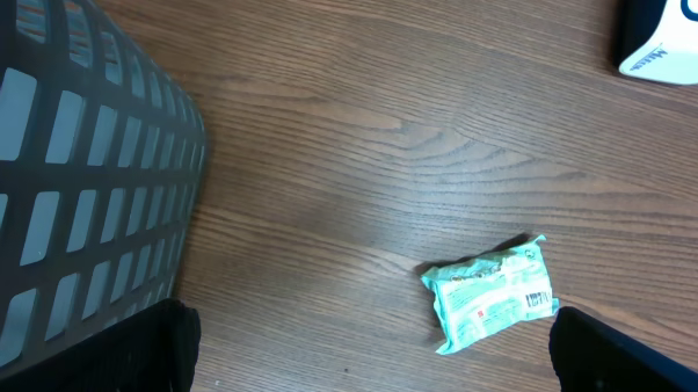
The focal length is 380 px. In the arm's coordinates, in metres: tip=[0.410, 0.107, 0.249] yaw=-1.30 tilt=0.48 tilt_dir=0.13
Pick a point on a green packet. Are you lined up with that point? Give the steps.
Green packet: pixel (493, 288)
Going straight down, the gripper lands at: (350, 231)
Gap right in the image ≈ 0.127 m
Gap up in the image ≈ -0.048 m
Image right, in the arm's axes = (cos(yaw), sin(yaw)) = (cos(-1.30), sin(-1.30)) = (0.267, -0.964)
Image up, in the arm's axes = (-sin(yaw), cos(yaw)) = (0.964, 0.267)
Move = gap right × image right + gap up × image up = 0.127 × (0.267, -0.964) + (-0.048) × (0.964, 0.267) = (-0.012, -0.135) m
Target = tip + move = (0.410, 0.107) + (-0.012, -0.135) = (0.398, -0.028) m
Length of the move = √((-0.012)² + (-0.135)²) = 0.136 m
Lined up (within 0.02 m)? 0.136 ≥ 0.02, so no
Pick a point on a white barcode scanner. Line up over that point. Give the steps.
White barcode scanner: pixel (678, 48)
Going straight down, the gripper lands at: (350, 231)
Gap right in the image ≈ 0.268 m
Gap up in the image ≈ 0.159 m
Image right, in the arm's axes = (cos(yaw), sin(yaw)) = (cos(-1.30), sin(-1.30)) = (0.267, -0.964)
Image up, in the arm's axes = (-sin(yaw), cos(yaw)) = (0.964, 0.267)
Move = gap right × image right + gap up × image up = 0.268 × (0.267, -0.964) + 0.159 × (0.964, 0.267) = (0.225, -0.216) m
Target = tip + move = (0.410, 0.107) + (0.225, -0.216) = (0.635, -0.109) m
Length of the move = √(0.225² + (-0.216)²) = 0.312 m
Lined up before the move (within 0.02 m)? 0.312 ≥ 0.02, so no
